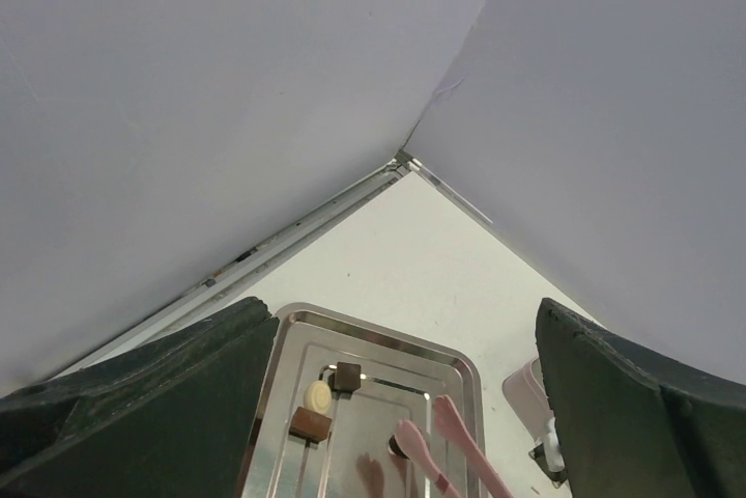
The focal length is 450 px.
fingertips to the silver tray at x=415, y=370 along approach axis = 149 millimeters
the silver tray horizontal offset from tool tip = Right 5 millimeters
